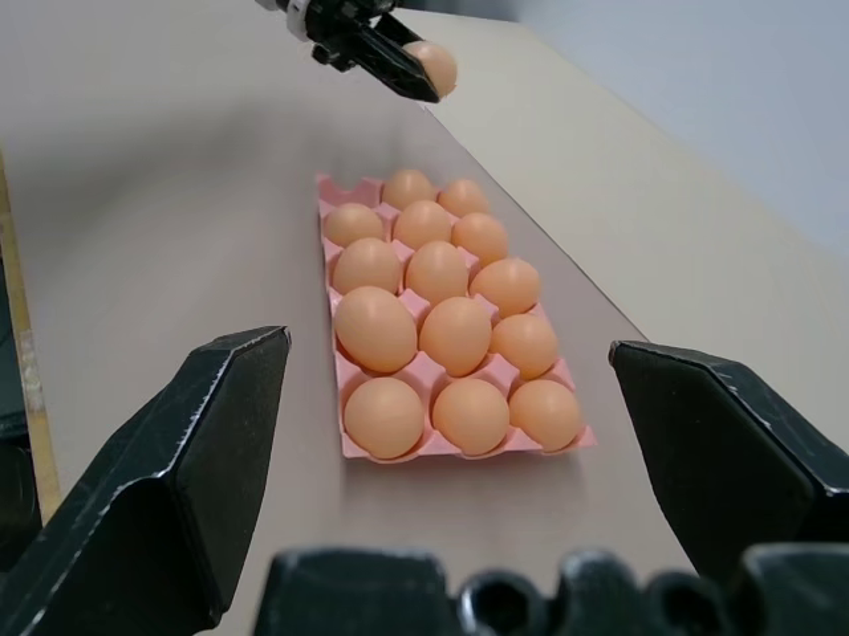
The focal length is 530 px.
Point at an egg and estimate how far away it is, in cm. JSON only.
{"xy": [376, 327], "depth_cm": 26.9}
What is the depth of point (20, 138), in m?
0.371
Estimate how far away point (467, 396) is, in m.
0.261
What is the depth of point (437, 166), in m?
0.493
